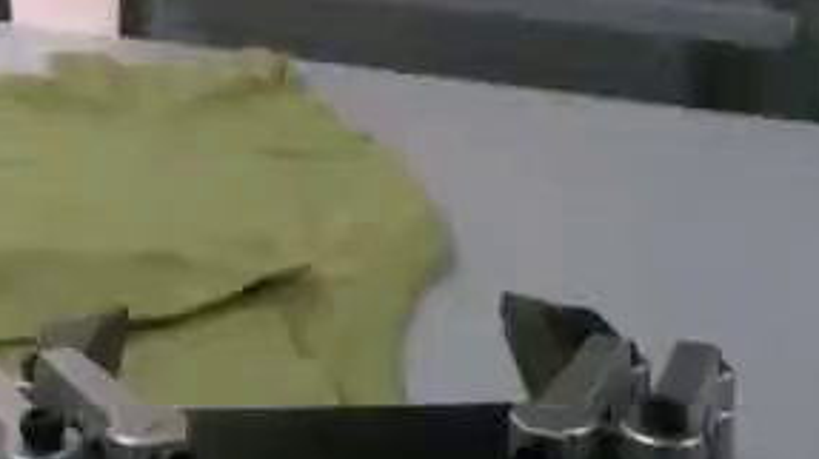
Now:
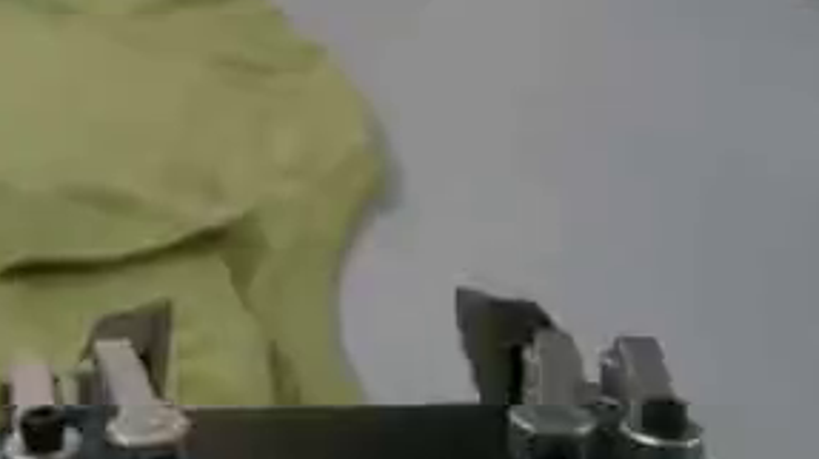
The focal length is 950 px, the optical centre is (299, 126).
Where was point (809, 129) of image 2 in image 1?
out of view
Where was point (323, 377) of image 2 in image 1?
out of view
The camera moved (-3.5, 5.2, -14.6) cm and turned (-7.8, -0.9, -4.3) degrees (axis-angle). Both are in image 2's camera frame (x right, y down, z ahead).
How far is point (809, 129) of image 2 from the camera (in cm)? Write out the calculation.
Match in image 1: out of view, so can't triangulate
Estimated depth: about 51.7 cm
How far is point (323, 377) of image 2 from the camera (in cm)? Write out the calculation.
Match in image 1: out of view, so can't triangulate
Estimated depth: about 31.0 cm
